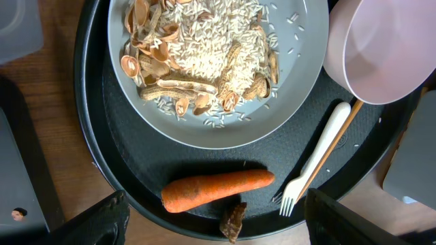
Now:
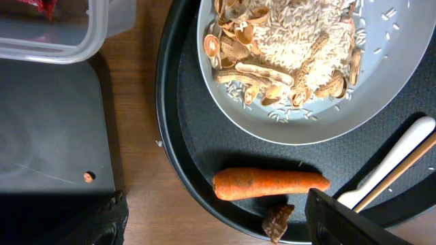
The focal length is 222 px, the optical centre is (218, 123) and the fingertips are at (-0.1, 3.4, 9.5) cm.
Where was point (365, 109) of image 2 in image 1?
[292, 103]
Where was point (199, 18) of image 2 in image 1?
[109, 40]
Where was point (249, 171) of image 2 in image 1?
[195, 180]
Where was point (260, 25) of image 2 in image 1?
[173, 41]
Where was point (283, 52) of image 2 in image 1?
[201, 64]
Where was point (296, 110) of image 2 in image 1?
[229, 114]
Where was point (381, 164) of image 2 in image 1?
[316, 149]
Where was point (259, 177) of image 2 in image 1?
[205, 184]
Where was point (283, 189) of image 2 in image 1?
[230, 191]
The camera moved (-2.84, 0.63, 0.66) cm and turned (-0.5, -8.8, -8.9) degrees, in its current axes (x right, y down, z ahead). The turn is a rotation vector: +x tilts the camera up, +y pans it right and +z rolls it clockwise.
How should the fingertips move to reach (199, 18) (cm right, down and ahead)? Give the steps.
In image 1: (109, 40)
Lens distortion: small
Corrected for the turn = (109, 40) rotated by (0.5, 8.8, 8.9) degrees = (161, 30)
Parallax in x = 161 − 199 = -38 px
Pixels from centre = 161 − 218 = -57 px
Depth = (focal length × move right − pixels from centre × move ahead) ÷ parallax = (222 × (-2.84) − (-57) × 0.66) ÷ (-38) = (-630.48 − (-37.62)) ÷ (-38) = -592.86 ÷ (-38) = 15.6 cm
Right of the camera = (x − centre x) × depth ÷ focal length = (199 − 218) × 15.6 ÷ 222 = -1.3 cm
Down from the camera = (y − centre y) × depth ÷ focal length = (18 − 123) × 15.6 ÷ 222 = -7.4 cm
From the fingertips = (right, down, depth) − fingertips = (-1.3, -7.4, 15.6) − (-0.1, 3.4, 9.5) = (-1.2, -10.8, 6.1) cm
Between the fingers? no
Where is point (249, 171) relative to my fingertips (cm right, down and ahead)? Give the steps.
In image 1: (195, 180)
Lens distortion: small
Corrected for the turn = (195, 180) rotated by (0.5, 8.8, 8.9) degrees = (221, 176)
Parallax in x = 221 − 249 = -28 px
Pixels from centre = 221 − 218 = 3 px
Depth = (focal length × move right − pixels from centre × move ahead) ÷ parallax = (222 × (-2.84) − 3 × 0.66) ÷ (-28) = (-630.48 − 1.98) ÷ (-28) = -632.46 ÷ (-28) = 22.6 cm
Right of the camera = (x − centre x) × depth ÷ focal length = (249 − 218) × 22.6 ÷ 222 = 3.2 cm
Down from the camera = (y − centre y) × depth ÷ focal length = (171 − 123) × 22.6 ÷ 222 = 4.9 cm
From the fingertips = (right, down, depth) − fingertips = (3.2, 4.9, 22.6) − (-0.1, 3.4, 9.5) = (3.3, 1.5, 13.1) cm
Between the fingers? no
